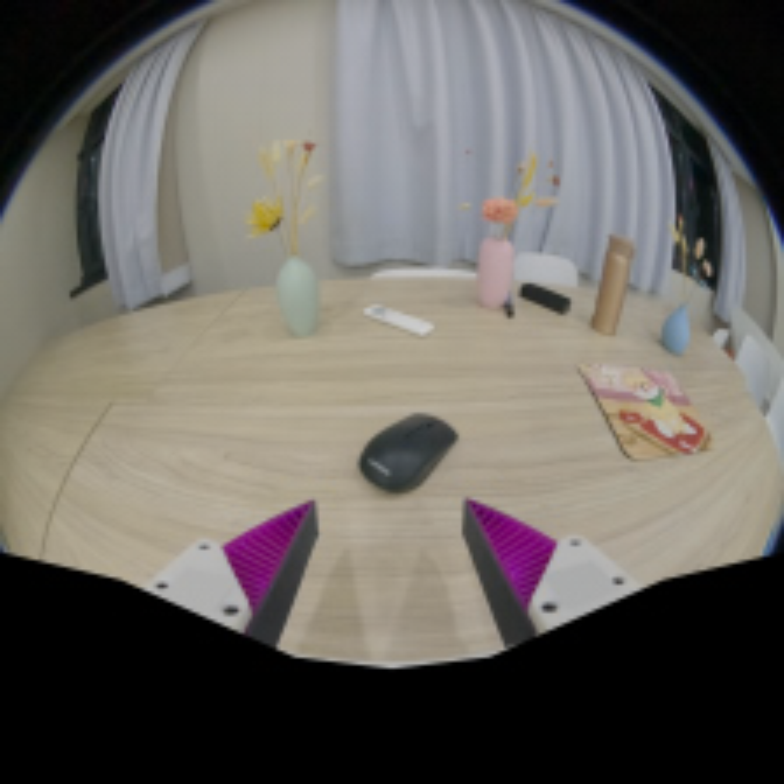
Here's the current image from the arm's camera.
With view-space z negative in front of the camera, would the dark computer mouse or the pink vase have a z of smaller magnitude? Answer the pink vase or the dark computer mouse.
the dark computer mouse

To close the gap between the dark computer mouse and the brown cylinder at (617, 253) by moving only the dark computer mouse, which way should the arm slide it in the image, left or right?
right

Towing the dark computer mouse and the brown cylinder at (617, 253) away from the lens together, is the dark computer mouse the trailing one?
yes

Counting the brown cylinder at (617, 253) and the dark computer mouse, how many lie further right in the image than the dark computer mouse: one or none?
one

